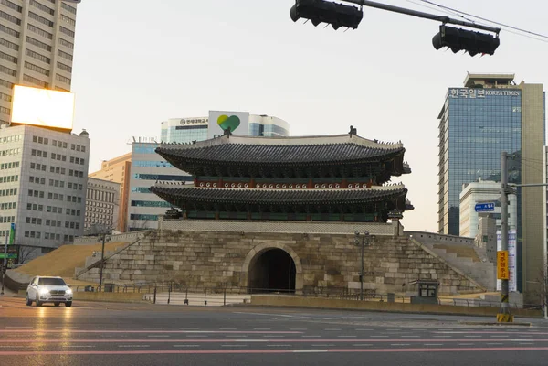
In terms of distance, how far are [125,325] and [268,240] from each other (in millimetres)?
39786

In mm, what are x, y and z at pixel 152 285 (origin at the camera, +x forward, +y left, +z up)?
(59188, 10343, -8638)

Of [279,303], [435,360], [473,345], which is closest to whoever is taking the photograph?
[435,360]

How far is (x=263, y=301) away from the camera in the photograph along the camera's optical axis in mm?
47594

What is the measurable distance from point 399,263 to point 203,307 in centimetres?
2130

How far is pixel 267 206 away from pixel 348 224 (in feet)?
25.6

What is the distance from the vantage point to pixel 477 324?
1135 inches

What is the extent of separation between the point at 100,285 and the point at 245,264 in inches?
482

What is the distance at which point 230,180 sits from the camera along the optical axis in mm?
66375

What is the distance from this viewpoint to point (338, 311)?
42688mm

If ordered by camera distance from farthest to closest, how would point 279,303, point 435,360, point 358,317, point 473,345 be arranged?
point 279,303
point 358,317
point 473,345
point 435,360

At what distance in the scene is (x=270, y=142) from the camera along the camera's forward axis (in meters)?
70.4

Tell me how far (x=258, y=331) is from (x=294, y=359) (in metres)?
6.85

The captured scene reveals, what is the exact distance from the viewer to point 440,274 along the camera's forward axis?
56375mm

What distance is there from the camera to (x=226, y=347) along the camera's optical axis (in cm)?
1584

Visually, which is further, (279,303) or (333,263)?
(333,263)

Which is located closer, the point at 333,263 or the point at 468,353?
the point at 468,353

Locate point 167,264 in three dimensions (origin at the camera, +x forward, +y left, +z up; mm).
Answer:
(60688, 9254, -7110)

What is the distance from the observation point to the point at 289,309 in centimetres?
4275

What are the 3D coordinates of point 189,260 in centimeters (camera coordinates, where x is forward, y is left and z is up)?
(6069, 735, -671)

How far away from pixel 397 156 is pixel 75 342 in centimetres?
5076

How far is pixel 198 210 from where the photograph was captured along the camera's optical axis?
65.6 meters

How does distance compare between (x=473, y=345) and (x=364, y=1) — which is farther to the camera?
(x=473, y=345)
